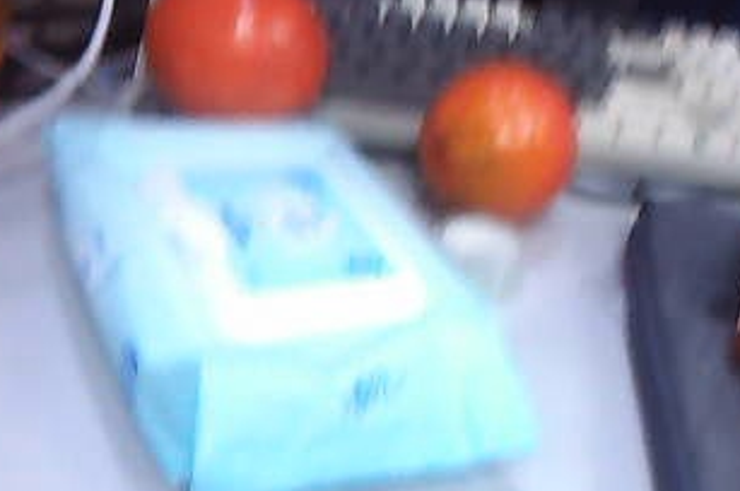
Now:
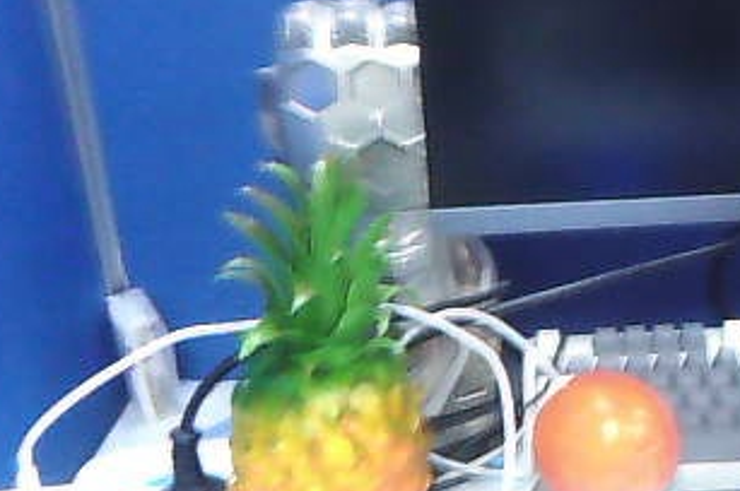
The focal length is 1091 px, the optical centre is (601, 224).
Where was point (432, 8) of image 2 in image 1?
out of view
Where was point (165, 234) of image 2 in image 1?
out of view
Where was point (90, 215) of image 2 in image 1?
out of view
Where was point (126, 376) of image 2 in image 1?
out of view
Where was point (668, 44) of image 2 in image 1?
out of view
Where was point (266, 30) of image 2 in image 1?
out of view
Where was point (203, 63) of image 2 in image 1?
out of view
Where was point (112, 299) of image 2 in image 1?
out of view
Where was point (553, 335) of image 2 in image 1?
out of view
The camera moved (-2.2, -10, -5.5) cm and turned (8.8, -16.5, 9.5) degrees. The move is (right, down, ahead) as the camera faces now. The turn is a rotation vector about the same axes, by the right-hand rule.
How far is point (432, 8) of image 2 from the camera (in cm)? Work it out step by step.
Match in image 1: out of view, so can't triangulate
Depth ≈ 53.1 cm
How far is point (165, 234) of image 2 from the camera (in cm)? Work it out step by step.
Match in image 1: out of view, so can't triangulate
Depth ≈ 70.0 cm
